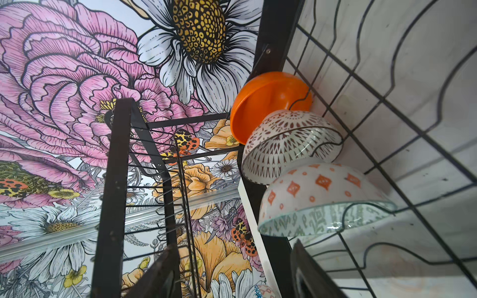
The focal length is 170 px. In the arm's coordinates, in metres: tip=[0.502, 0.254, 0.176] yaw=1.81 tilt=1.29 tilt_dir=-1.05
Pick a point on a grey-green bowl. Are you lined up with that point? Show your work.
Grey-green bowl: at (317, 190)
Where the gripper would land, going straight down: (382, 201)
Offset right in the image: about -0.020 m
Offset up in the image: about 0.002 m
Image right, in the arm's axes = (cos(yaw), sin(yaw)) = (cos(1.81), sin(1.81)) = (-0.237, 0.972)
Image up, in the arm's axes = (-sin(yaw), cos(yaw)) = (-0.972, -0.237)
Move = offset right * image right + offset up * image up = -0.020 * (-0.237, 0.972) + 0.002 * (-0.972, -0.237) = (0.003, -0.020) m
Goal = tip + move = (0.502, 0.254) + (0.003, -0.020) = (0.505, 0.234) m
Length of the move = sqrt(0.003^2 + (-0.020)^2) = 0.02022 m
Lined up (within 0.02 m)? 0.02022 >= 0.02, so no
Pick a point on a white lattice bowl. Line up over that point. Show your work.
White lattice bowl: at (288, 142)
Where the gripper would land, going straight down: (382, 201)
Offset right in the image: about -0.122 m
Offset up in the image: about -0.041 m, after correcting for the viewing angle (in raw pixels, the point is above the landing spot)
Image right, in the arm's axes = (cos(yaw), sin(yaw)) = (cos(1.81), sin(1.81)) = (-0.237, 0.972)
Image up, in the arm's axes = (-sin(yaw), cos(yaw)) = (-0.972, -0.237)
Move = offset right * image right + offset up * image up = -0.122 * (-0.237, 0.972) + (-0.041) * (-0.972, -0.237) = (0.069, -0.109) m
Goal = tip + move = (0.502, 0.254) + (0.069, -0.109) = (0.571, 0.145) m
Length of the move = sqrt(0.069^2 + (-0.109)^2) = 0.129 m
Lined up before moving (within 0.02 m)? 0.129 >= 0.02, so no
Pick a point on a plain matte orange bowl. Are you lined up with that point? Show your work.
Plain matte orange bowl: at (266, 103)
Where the gripper would land, going straight down: (382, 201)
Offset right in the image: about -0.163 m
Offset up in the image: about -0.003 m
Image right, in the arm's axes = (cos(yaw), sin(yaw)) = (cos(1.81), sin(1.81)) = (-0.237, 0.972)
Image up, in the arm's axes = (-sin(yaw), cos(yaw)) = (-0.972, -0.237)
Move = offset right * image right + offset up * image up = -0.163 * (-0.237, 0.972) + (-0.003) * (-0.972, -0.237) = (0.042, -0.158) m
Goal = tip + move = (0.502, 0.254) + (0.042, -0.158) = (0.544, 0.096) m
Length of the move = sqrt(0.042^2 + (-0.158)^2) = 0.163 m
Lined up (within 0.02 m)? 0.163 >= 0.02, so no
